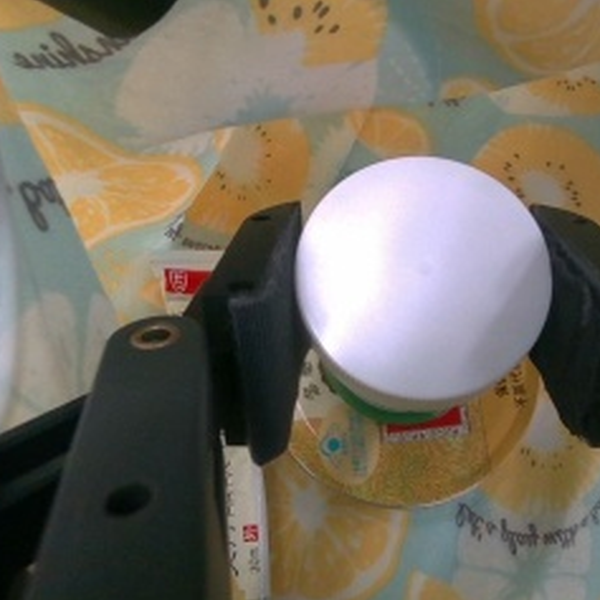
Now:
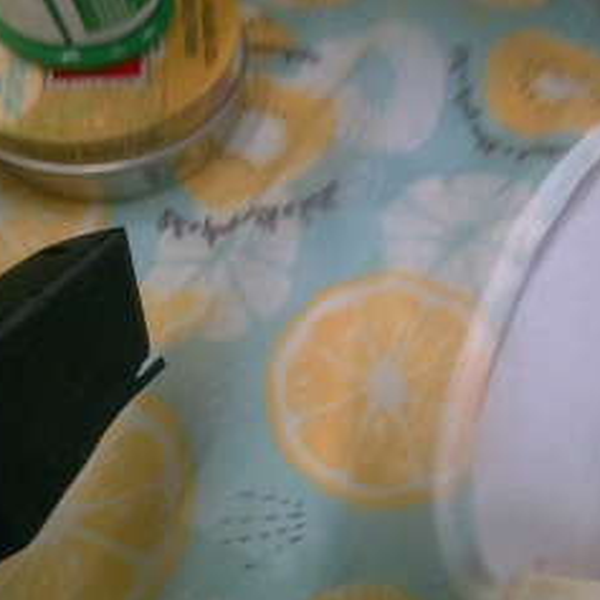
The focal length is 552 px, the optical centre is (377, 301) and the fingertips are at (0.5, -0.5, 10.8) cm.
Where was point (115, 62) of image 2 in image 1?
[441, 414]
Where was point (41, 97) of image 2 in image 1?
[382, 454]
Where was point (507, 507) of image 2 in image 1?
out of view
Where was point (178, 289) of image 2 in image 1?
out of view
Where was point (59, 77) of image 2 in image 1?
[393, 431]
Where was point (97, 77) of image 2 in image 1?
[424, 428]
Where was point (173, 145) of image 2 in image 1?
[485, 474]
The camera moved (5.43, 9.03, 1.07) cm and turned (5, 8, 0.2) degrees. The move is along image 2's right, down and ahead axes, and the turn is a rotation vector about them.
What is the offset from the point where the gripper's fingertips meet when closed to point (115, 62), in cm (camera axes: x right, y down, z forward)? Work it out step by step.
Same point in image 1: (441, 414)
Lens distortion: small
Corrected for the turn = (441, 414) rotated by (-5, -8, -0.2) degrees = (365, 464)
Disparity in y = 464 − 62 = 402 px
Pixels from centre = 464 − 301 = 163 px
Depth = (focal length × move down − pixels from centre × move ahead) / disparity = (552 × 9.03 − 163 × 1.07) / 402 = (4984.56 − 174.41) / 402 = 4810.15 / 402 = 12.0 cm
Right of the camera = (x − centre x) × depth / focal length = (115 − 377) × 12.0 / 552 = -5.7 cm
Down from the camera = (y − centre y) × depth / focal length = (62 − 301) × 12.0 / 552 = -5.2 cm
Offset = (right, down, depth) − fingertips = (-5.7, -5.2, 12.0) − (0.5, -0.5, 10.8) = (-6.2, -4.7, 1.2) cm
Is that point where the fingertips would close? no
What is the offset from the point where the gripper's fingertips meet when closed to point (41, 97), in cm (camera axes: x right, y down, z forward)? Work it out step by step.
Same point in image 1: (382, 454)
Lens distortion: small
Corrected for the turn = (382, 454) rotated by (-5, -8, -0.2) degrees = (304, 509)
Disparity in y = 509 − 97 = 412 px
Pixels from centre = 509 − 301 = 208 px
Depth = (focal length × move down − pixels from centre × move ahead) / disparity = (552 × 9.03 − 208 × 1.07) / 412 = (4984.56 − 222.56) / 412 = 4762 / 412 = 11.6 cm
Right of the camera = (x − centre x) × depth / focal length = (41 − 377) × 11.6 / 552 = -7.1 cm
Down from the camera = (y − centre y) × depth / focal length = (97 − 301) × 11.6 / 552 = -4.3 cm
Offset = (right, down, depth) − fingertips = (-7.1, -4.3, 11.6) − (0.5, -0.5, 10.8) = (-7.6, -3.8, 0.8) cm
Is that point where the fingertips would close? no
